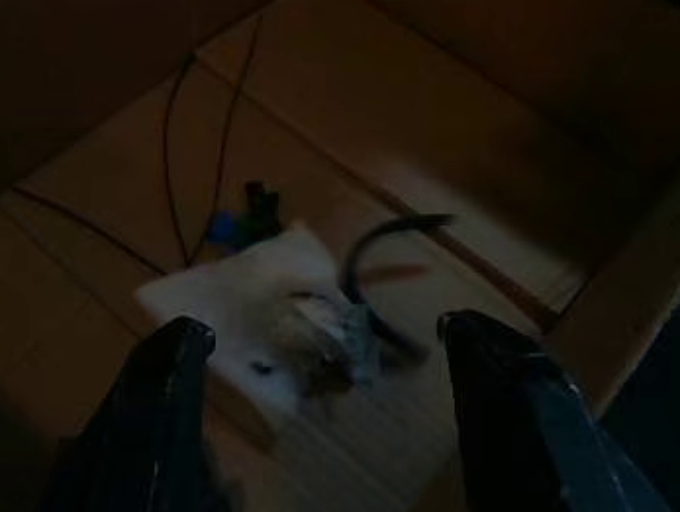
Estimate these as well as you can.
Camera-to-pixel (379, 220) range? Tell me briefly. 0.431 m from the camera.
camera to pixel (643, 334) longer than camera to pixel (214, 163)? No
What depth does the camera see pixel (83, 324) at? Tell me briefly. Somewhere near 0.373 m.
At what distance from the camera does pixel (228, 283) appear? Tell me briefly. About 0.369 m.
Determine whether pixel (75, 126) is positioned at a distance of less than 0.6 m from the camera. Yes
